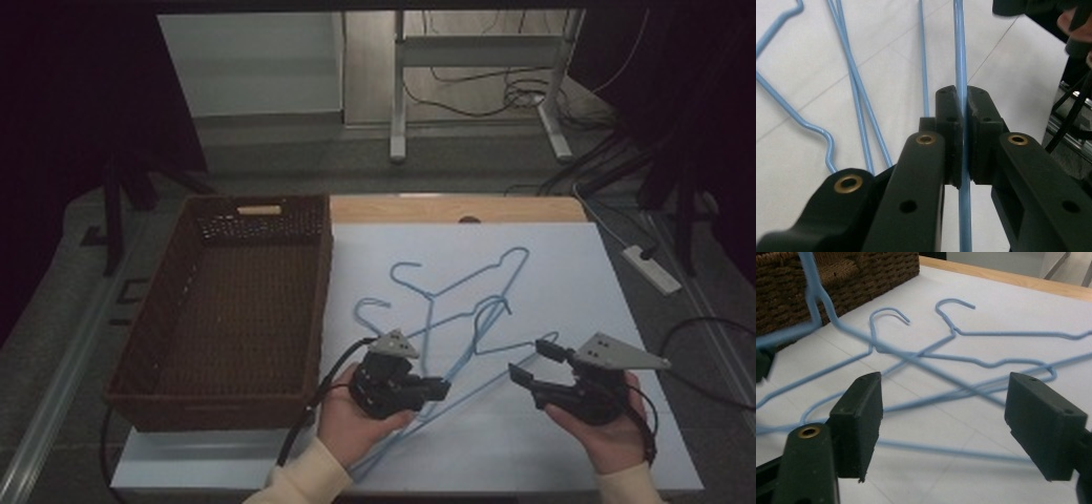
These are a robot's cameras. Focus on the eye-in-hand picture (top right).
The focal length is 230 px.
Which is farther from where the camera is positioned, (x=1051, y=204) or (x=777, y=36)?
(x=777, y=36)

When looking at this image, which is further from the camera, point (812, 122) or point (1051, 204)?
point (812, 122)

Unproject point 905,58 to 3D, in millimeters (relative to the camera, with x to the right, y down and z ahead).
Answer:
(-19, -72, 246)

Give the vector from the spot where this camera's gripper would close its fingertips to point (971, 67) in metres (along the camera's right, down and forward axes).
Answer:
(0.044, -0.066, 0.164)

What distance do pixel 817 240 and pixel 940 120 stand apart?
0.057m

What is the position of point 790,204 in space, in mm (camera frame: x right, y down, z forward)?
(-86, 51, 154)

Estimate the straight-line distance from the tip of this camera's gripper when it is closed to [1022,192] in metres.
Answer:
0.054

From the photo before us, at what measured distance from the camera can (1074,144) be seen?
4.277ft

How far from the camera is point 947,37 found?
0.284 m

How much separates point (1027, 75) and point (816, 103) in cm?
25.6

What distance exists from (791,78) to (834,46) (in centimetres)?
5.2

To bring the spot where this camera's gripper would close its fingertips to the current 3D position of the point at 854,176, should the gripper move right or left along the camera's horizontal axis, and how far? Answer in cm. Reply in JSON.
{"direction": "left", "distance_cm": 3.4}

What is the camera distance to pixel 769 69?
0.195 meters

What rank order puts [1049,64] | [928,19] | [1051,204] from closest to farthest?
[1051,204] → [928,19] → [1049,64]

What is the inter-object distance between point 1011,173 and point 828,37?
22.4cm

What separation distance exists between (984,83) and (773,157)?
0.699ft

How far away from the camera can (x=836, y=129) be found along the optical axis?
187 millimetres

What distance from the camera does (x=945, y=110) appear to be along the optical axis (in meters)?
0.096

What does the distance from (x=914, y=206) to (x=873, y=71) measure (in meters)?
0.190

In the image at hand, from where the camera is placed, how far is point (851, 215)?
5.4cm

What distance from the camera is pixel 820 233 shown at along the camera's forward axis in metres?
0.049

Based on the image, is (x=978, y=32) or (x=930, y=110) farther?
(x=978, y=32)

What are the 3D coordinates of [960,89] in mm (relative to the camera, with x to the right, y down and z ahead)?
(18, -17, 108)

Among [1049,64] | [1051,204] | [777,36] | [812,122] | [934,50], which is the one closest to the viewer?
[1051,204]

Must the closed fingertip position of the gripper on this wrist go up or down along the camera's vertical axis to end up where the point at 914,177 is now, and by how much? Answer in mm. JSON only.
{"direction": "down", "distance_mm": 19}

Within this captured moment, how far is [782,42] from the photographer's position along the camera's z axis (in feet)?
0.689

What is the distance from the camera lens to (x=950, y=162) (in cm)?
9.0
